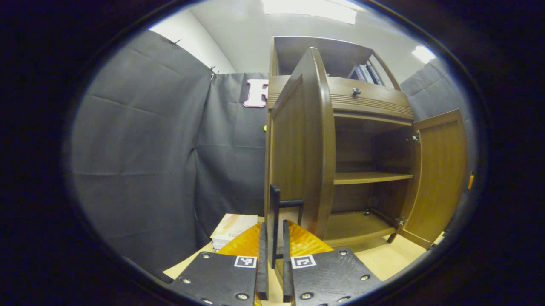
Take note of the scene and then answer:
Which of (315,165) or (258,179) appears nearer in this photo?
(315,165)

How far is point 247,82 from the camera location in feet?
3.64

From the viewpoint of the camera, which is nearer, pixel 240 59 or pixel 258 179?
pixel 258 179

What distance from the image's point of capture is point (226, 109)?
1036 millimetres

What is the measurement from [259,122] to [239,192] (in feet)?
2.06

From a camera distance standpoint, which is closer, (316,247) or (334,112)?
(316,247)

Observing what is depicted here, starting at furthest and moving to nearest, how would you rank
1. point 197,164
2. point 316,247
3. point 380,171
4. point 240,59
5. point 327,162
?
point 240,59
point 197,164
point 380,171
point 327,162
point 316,247

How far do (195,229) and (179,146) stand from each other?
0.69m

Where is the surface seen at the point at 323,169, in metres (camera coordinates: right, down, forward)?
(0.047, 0.016, 0.115)

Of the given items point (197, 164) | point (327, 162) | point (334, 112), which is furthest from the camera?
point (197, 164)

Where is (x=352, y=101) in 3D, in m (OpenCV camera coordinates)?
(0.273, -0.203, 0.370)

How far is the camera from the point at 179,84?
0.73m

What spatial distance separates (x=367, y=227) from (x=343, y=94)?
0.66 metres

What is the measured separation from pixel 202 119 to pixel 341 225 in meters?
1.25

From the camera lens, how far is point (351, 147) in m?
0.69

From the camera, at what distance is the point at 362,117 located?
370mm

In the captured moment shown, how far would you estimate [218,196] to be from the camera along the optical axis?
961mm

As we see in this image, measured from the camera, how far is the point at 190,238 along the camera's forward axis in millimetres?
668

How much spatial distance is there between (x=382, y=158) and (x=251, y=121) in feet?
3.12

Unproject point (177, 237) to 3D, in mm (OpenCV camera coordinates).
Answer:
(-619, 623, 568)

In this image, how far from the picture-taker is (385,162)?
0.55 m

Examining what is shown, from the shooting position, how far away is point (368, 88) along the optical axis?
36.2 cm

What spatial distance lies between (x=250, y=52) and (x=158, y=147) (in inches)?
101.01
